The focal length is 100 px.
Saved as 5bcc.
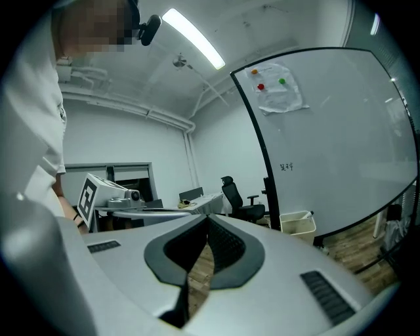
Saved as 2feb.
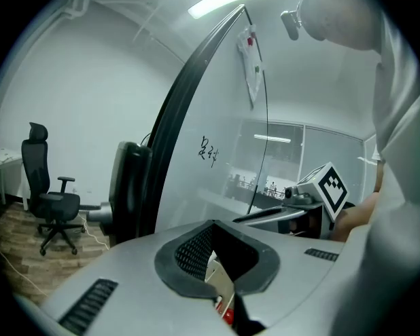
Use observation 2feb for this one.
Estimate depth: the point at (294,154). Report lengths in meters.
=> roughly 1.4 metres
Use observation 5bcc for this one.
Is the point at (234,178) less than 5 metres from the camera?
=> yes
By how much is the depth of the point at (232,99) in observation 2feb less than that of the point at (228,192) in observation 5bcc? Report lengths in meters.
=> 1.6 metres
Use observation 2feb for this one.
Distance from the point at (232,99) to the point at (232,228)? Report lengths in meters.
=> roughly 0.2 metres
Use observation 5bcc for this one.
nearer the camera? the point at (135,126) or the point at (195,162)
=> the point at (135,126)
